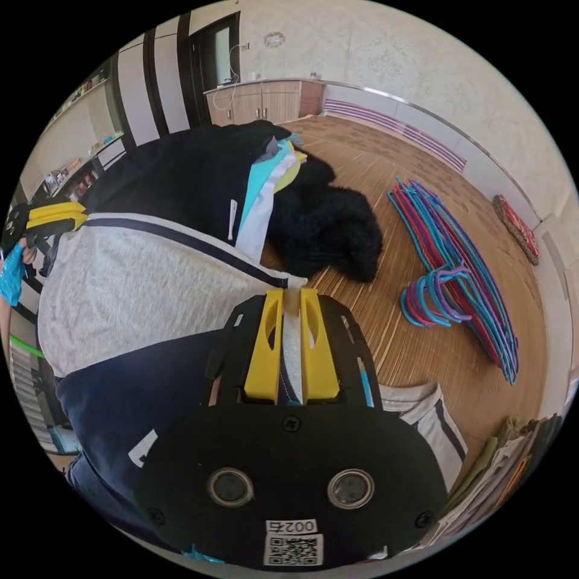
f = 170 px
the surface at (333, 164) vs the surface at (246, 152) closest - the surface at (246, 152)
farther from viewpoint the surface at (425, 390) vs the surface at (257, 347) - the surface at (425, 390)
depth reading for the surface at (383, 342) - 19 centimeters
sensor-to-surface at (248, 226) distance - 20 centimeters
the surface at (257, 347) → the surface at (248, 226) length - 17 centimeters
the surface at (169, 205) depth value - 15 centimeters
est. distance the surface at (425, 390) to the surface at (333, 164) - 59 centimeters
